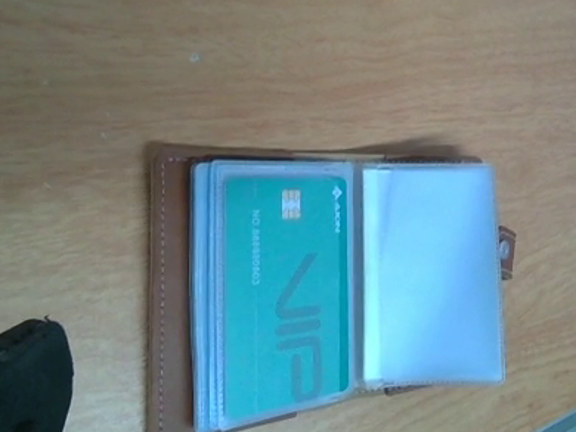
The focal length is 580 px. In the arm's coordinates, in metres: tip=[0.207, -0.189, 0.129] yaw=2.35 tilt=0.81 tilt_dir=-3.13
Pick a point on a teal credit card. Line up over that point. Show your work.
Teal credit card: at (287, 227)
Where the gripper would land: (119, 276)
Offset right in the image ≈ 0.056 m
Offset up in the image ≈ 0.016 m
Image right, in the arm's axes = (cos(yaw), sin(yaw)) = (cos(2.35), sin(2.35)) = (-0.703, 0.711)
Image up, in the arm's axes = (-sin(yaw), cos(yaw)) = (-0.711, -0.703)
Move = offset right × image right + offset up × image up = 0.056 × (-0.703, 0.711) + 0.016 × (-0.711, -0.703) = (-0.051, 0.029) m
Goal = tip + move = (0.207, -0.189) + (-0.051, 0.029) = (0.156, -0.160) m
Length of the move = √((-0.051)² + 0.029²) = 0.059 m
Lined up before moving (within 0.02 m)? 0.059 ≥ 0.02, so no
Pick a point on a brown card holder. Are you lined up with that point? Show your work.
Brown card holder: at (172, 161)
Where the gripper would land: (119, 276)
Offset right in the image ≈ 0.014 m
Offset up in the image ≈ 0.040 m
Image right, in the arm's axes = (cos(yaw), sin(yaw)) = (cos(2.35), sin(2.35)) = (-0.703, 0.711)
Image up, in the arm's axes = (-sin(yaw), cos(yaw)) = (-0.711, -0.703)
Move = offset right × image right + offset up × image up = 0.014 × (-0.703, 0.711) + 0.040 × (-0.711, -0.703) = (-0.038, -0.018) m
Goal = tip + move = (0.207, -0.189) + (-0.038, -0.018) = (0.169, -0.207) m
Length of the move = √((-0.038)² + (-0.018)²) = 0.042 m
Lined up (within 0.02 m)? 0.042 ≥ 0.02, so no
